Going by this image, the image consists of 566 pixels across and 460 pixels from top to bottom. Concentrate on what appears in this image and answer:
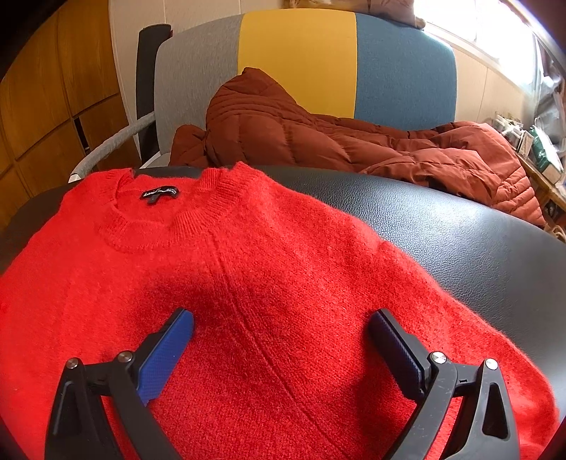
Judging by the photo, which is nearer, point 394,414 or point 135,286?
point 394,414

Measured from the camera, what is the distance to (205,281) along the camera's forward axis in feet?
0.40

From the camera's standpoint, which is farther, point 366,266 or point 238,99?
point 238,99

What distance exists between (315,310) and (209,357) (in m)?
0.06

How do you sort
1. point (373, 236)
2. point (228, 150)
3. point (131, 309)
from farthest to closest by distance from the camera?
point (228, 150)
point (373, 236)
point (131, 309)

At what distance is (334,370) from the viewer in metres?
0.09

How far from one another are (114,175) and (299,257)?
25.2 centimetres

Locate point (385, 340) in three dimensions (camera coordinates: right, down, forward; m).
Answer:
(0.049, 0.044, 0.089)

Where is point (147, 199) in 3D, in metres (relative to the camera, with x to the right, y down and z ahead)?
(-0.131, -0.047, 0.180)

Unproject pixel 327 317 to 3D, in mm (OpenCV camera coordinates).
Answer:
(24, 36, 108)

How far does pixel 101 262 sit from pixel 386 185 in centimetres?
27.6

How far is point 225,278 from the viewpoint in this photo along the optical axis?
0.12 metres

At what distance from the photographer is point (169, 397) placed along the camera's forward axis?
0.253ft

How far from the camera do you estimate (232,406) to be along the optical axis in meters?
0.08

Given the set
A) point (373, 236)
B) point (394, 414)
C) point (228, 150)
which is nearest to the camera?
point (394, 414)

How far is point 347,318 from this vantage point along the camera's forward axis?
10.8 centimetres

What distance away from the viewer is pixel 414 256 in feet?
0.48

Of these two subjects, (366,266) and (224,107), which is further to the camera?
(224,107)

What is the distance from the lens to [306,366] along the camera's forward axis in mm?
92

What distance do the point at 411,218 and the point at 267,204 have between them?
0.425ft

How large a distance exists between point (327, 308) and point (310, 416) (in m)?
0.06

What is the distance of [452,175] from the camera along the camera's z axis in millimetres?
212

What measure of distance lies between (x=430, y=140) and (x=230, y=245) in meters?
0.62
